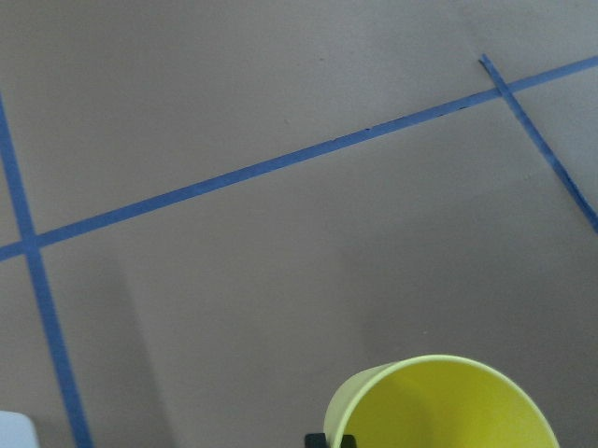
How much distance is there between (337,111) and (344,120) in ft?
0.034

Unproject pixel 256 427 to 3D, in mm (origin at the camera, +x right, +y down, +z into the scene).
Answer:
(-27, 127, 274)

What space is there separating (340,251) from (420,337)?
8.2cm

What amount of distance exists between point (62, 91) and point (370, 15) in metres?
0.276

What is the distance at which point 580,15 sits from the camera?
1.409 ft

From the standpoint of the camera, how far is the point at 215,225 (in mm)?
318

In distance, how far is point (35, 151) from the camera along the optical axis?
0.325 meters

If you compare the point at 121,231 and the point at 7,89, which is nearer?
the point at 121,231

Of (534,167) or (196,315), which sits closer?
(196,315)

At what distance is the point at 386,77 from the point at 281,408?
0.919 ft

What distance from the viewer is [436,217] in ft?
1.106

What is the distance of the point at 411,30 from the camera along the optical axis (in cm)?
40.1

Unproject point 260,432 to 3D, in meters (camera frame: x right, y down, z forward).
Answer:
(-0.025, 0.130, 0.273)

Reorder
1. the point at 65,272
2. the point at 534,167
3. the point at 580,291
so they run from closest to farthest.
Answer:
the point at 65,272 → the point at 580,291 → the point at 534,167

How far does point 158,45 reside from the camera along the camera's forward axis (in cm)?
36.9

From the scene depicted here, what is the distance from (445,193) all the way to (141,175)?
23.5 cm

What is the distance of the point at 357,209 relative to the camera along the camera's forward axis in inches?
13.12

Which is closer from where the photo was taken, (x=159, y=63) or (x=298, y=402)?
(x=298, y=402)

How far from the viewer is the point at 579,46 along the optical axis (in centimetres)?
41.4

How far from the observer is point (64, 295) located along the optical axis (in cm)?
29.1

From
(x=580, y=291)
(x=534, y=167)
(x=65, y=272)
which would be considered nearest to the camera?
(x=65, y=272)

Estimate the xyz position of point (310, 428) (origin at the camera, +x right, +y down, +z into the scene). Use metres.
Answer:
(0.007, 0.129, 0.277)

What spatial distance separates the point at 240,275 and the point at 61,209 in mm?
138
